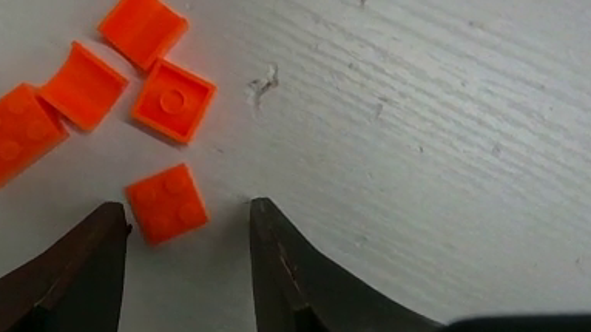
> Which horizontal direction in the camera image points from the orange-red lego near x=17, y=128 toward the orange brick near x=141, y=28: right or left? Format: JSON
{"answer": "right"}
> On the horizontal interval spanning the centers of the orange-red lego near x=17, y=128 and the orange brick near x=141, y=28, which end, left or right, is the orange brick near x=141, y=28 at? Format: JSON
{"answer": "right"}
